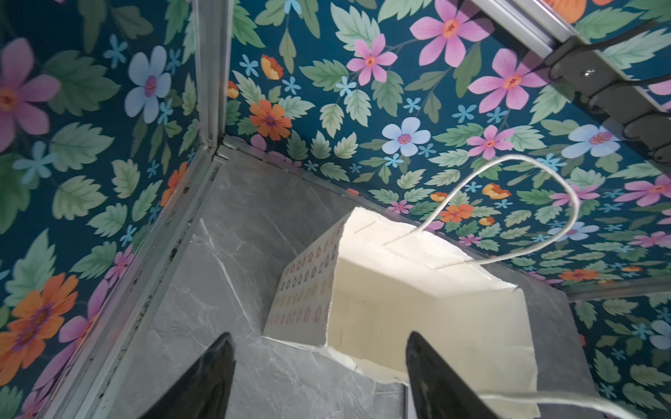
Figure out whether the white paper bag located at <343, 311> lies left or right of the hand.
Answer: Right.
Would the gripper still be short of the white paper bag located at <343, 311> after advancing 19 centimetres in the direction it points?
Answer: Yes.
